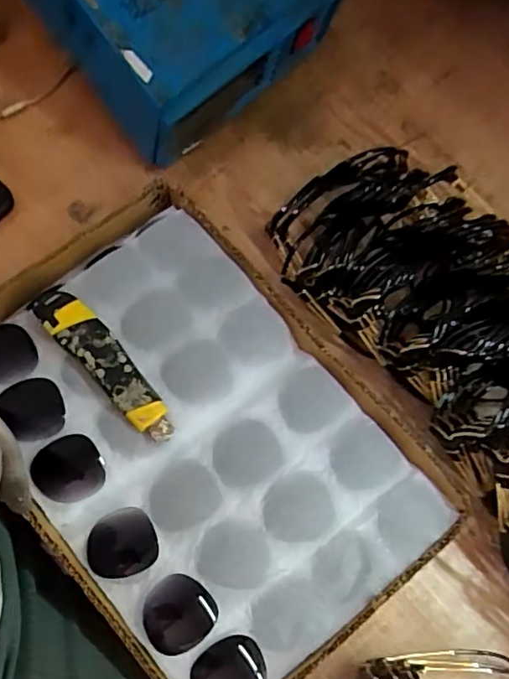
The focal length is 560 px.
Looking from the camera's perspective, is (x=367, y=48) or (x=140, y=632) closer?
(x=140, y=632)

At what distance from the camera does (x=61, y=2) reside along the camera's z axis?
1.708 ft

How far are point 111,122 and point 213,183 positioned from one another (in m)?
0.114

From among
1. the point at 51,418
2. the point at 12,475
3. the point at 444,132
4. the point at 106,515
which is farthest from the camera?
the point at 444,132

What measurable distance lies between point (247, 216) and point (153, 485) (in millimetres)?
292

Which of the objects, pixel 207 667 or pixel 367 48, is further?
pixel 367 48

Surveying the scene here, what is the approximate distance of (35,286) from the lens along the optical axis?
0.499 metres

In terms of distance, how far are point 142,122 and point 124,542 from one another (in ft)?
1.245

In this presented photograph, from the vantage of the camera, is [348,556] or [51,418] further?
[51,418]

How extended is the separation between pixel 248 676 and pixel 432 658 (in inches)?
5.76

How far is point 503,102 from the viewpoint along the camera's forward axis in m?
0.713

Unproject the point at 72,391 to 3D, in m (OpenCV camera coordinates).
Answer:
(-0.158, 0.046, 0.473)

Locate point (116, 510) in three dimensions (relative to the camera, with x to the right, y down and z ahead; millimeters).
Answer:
(-114, 142, 439)

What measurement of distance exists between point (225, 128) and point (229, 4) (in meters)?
0.105

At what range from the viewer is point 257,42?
57.3cm

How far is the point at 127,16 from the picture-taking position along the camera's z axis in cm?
52.7

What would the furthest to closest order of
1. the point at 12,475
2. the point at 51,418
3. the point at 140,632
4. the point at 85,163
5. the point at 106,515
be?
the point at 85,163 → the point at 51,418 → the point at 106,515 → the point at 140,632 → the point at 12,475

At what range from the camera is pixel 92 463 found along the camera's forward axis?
1.611 ft

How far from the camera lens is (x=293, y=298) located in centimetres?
53.2

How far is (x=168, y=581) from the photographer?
1.457 feet

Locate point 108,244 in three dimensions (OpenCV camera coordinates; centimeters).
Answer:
(-13.8, -8.3, 54.0)

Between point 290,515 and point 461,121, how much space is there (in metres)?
0.476

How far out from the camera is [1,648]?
0.361 m
